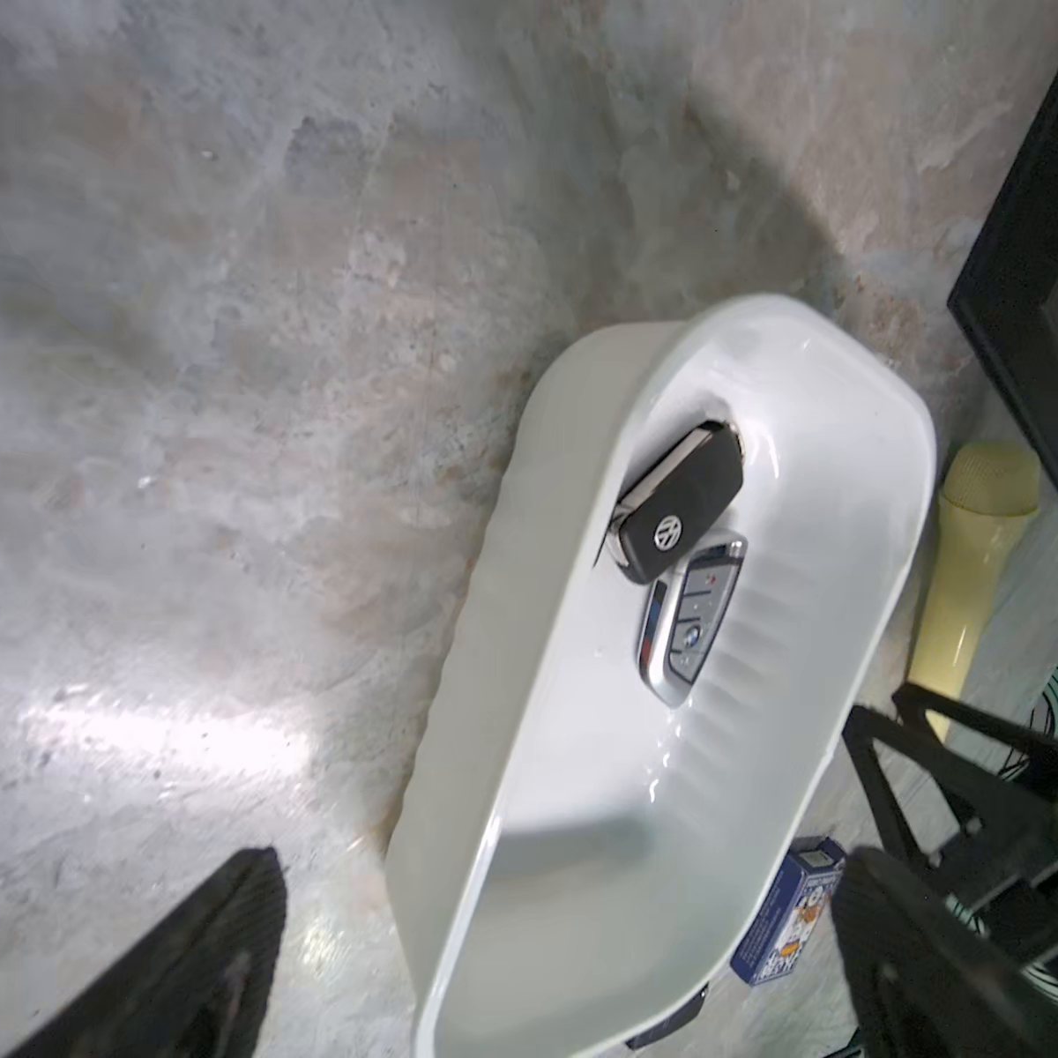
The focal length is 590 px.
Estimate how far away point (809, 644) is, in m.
0.251
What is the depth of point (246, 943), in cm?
8.4
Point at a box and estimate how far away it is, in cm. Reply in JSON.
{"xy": [808, 872], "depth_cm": 40.4}
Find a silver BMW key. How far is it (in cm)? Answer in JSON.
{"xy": [690, 592], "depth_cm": 24.0}
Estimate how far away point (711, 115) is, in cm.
19.2
